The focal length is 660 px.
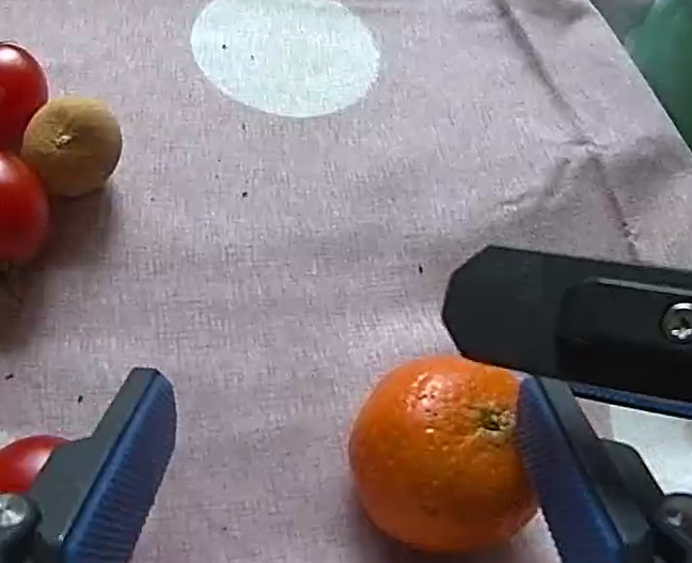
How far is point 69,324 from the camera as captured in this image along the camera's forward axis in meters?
0.145

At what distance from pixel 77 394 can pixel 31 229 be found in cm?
3.9

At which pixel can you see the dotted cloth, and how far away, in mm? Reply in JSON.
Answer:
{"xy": [248, 212], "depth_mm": 176}

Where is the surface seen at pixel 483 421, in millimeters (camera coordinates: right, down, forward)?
(26, 27, 120)

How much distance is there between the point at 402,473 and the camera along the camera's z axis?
120 millimetres

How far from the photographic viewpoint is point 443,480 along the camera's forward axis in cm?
11.7

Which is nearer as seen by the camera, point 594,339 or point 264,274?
point 594,339

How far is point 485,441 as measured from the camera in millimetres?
119

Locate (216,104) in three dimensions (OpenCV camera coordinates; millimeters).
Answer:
(-40, -54, 193)

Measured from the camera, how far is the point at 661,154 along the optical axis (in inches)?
7.73

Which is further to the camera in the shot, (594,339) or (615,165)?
(615,165)

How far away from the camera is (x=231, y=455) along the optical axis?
140 mm

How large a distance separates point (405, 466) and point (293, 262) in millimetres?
70

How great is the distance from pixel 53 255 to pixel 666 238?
175 millimetres

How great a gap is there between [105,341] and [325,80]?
0.380 feet

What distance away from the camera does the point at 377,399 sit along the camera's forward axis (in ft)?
0.427

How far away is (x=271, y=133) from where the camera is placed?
0.194 meters

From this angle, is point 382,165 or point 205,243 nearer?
point 205,243
